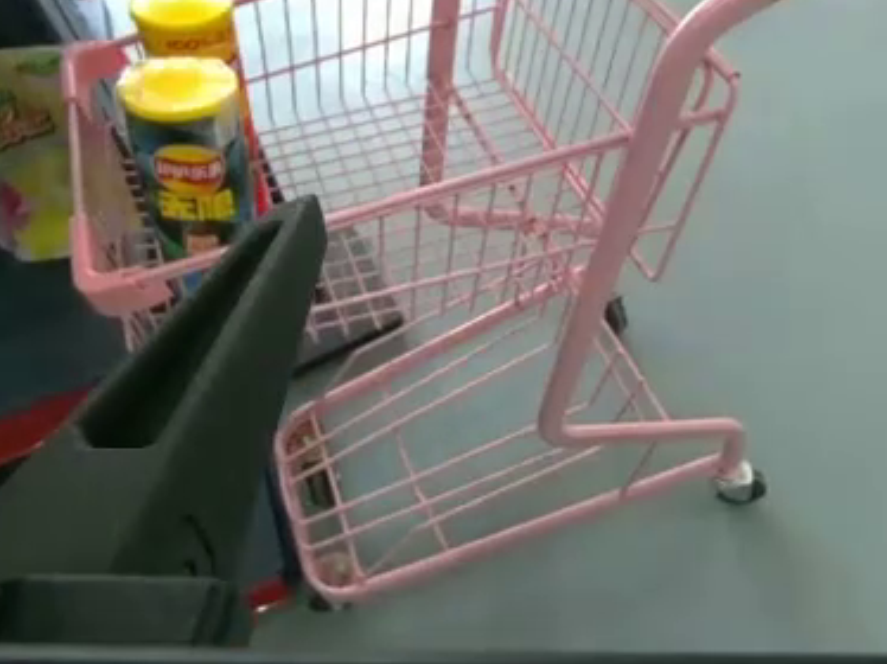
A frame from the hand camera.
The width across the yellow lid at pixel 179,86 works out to 7 centimetres.
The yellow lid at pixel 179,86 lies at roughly 48 centimetres from the camera.
